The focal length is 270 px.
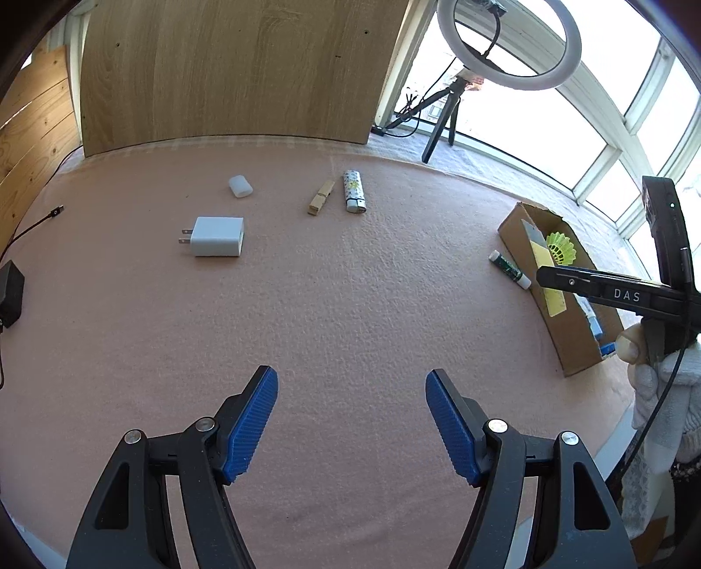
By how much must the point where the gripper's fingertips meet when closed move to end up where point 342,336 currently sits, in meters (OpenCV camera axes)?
(-0.007, -0.003, 0.090)

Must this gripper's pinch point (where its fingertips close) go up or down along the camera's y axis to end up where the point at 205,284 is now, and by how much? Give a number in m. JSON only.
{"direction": "up", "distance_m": 0.047}

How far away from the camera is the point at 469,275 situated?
0.992ft

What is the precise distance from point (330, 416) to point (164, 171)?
365 mm

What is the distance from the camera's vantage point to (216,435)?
67 mm

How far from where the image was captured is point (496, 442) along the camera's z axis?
6.4 cm

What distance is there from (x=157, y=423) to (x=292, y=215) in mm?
240

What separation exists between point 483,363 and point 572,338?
0.486ft

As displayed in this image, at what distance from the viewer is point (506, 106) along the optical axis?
501 mm

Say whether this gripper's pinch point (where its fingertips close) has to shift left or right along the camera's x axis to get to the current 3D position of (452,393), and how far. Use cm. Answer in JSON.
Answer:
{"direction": "right", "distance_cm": 3.7}

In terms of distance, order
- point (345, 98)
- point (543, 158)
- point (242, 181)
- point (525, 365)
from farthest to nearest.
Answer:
1. point (543, 158)
2. point (345, 98)
3. point (242, 181)
4. point (525, 365)

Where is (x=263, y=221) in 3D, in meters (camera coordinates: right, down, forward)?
(-0.093, -0.081, 0.265)

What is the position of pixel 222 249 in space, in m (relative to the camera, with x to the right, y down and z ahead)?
(-0.116, -0.044, 0.220)

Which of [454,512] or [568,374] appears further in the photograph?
[568,374]

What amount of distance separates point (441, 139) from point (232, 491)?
0.729 meters

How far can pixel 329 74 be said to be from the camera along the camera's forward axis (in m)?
0.310

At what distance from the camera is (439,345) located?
240 mm

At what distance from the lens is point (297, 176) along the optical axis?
321 mm

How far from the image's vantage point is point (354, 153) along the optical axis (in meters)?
0.393

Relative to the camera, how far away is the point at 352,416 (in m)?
0.187

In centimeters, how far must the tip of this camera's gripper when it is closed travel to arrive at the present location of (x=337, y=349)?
8.4

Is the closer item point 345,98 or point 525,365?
point 525,365

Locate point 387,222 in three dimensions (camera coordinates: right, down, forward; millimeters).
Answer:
(42, -91, 312)

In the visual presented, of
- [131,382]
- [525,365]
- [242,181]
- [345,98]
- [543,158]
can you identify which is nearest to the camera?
[131,382]

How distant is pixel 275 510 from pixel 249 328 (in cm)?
14.1

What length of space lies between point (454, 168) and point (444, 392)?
0.511 m
